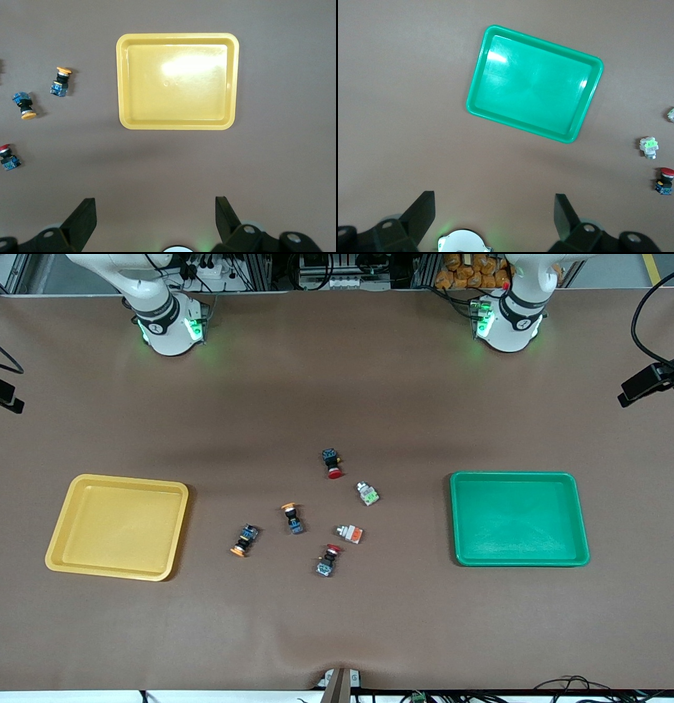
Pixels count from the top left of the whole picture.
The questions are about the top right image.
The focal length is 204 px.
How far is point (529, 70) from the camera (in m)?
0.582
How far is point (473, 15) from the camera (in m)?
0.555
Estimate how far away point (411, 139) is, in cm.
64.2
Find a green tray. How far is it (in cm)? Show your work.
Pixel: (534, 83)
Endpoints: (475, 67), (590, 103)
Apparent size = √((590 - 475)² + (103 - 67)²) = 121 px
Actual size ≈ 33.8 cm
Distance = focal length · actual size / apparent size = 204 · 33.8 / 121 = 57.0 cm
